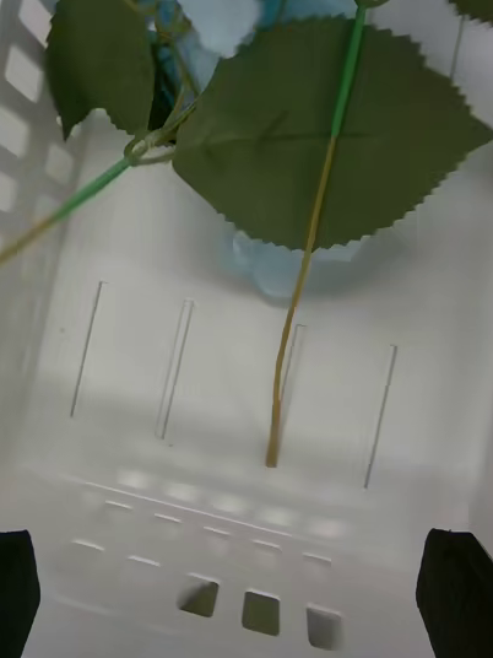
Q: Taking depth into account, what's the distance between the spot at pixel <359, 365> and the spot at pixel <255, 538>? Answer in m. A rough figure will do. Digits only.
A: 0.10
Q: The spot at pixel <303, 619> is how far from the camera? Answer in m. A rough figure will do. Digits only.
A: 0.19
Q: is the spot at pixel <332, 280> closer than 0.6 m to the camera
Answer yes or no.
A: yes
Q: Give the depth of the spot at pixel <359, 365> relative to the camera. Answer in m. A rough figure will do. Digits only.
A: 0.25
